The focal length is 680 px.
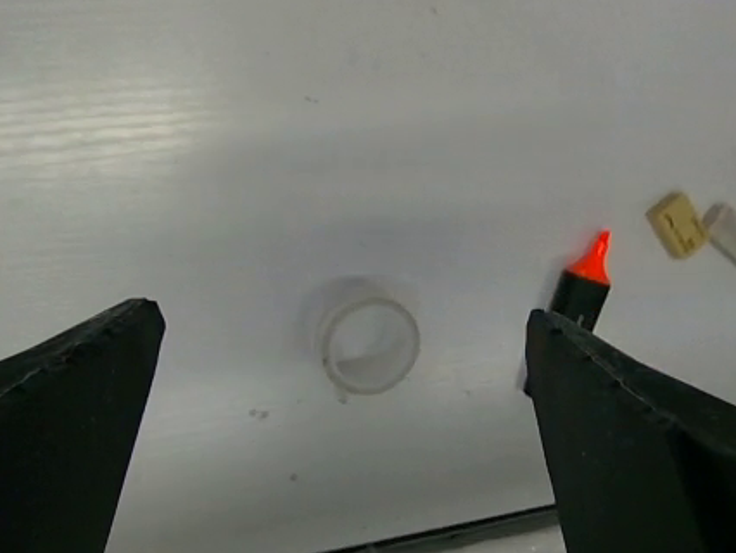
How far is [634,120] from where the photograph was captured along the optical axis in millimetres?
372

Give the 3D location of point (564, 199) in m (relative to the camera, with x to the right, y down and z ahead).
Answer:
(0.107, -0.042, 0.371)

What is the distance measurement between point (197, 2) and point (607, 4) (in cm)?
21.4

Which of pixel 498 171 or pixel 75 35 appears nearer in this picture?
pixel 75 35

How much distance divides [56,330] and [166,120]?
0.112 metres

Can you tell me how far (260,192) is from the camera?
13.04 inches

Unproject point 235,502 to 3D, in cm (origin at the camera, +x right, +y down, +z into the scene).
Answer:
(-6.8, 11.6, 35.6)

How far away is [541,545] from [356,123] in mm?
263

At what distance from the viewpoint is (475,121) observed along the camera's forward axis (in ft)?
1.151

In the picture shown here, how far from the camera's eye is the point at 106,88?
30.7cm

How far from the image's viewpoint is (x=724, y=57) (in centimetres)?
37.9

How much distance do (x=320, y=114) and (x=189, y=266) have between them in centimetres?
9.8

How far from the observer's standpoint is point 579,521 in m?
0.113

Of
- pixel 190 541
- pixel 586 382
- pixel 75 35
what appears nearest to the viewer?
pixel 586 382

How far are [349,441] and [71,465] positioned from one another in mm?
263

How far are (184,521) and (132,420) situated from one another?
0.237m

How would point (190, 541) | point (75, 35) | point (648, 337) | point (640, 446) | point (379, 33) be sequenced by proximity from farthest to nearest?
point (648, 337) > point (190, 541) > point (379, 33) > point (75, 35) > point (640, 446)

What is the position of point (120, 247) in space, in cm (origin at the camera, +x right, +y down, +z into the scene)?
(-11.7, -1.4, 32.0)

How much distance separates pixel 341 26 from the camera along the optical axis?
327 millimetres

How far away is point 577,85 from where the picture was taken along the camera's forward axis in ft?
1.184

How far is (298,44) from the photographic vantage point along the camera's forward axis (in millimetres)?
323

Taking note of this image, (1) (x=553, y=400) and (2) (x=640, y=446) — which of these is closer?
(2) (x=640, y=446)
